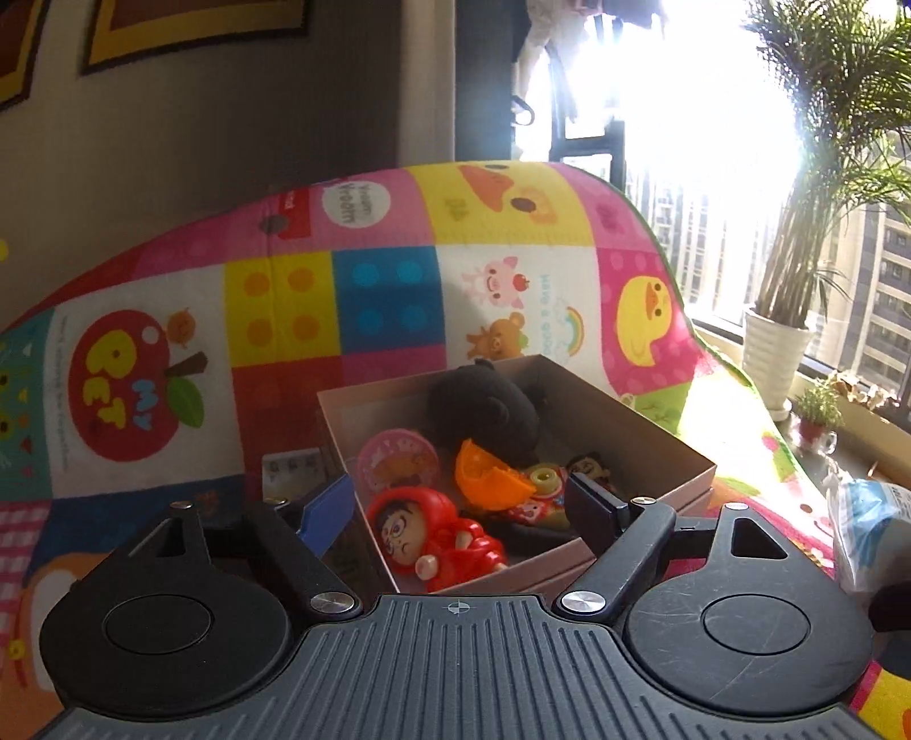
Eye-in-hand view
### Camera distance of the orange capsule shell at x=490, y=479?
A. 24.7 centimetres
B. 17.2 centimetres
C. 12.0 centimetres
A.

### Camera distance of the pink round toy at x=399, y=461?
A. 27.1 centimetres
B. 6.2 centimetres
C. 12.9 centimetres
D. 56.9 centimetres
A.

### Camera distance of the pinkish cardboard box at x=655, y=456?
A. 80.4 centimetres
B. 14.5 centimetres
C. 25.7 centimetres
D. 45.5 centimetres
C.

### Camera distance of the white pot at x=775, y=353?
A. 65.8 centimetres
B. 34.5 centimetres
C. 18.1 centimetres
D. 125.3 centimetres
D.

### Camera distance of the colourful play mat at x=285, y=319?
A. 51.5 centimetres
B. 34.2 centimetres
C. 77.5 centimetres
B.

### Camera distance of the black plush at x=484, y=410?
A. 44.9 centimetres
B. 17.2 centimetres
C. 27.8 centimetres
C.

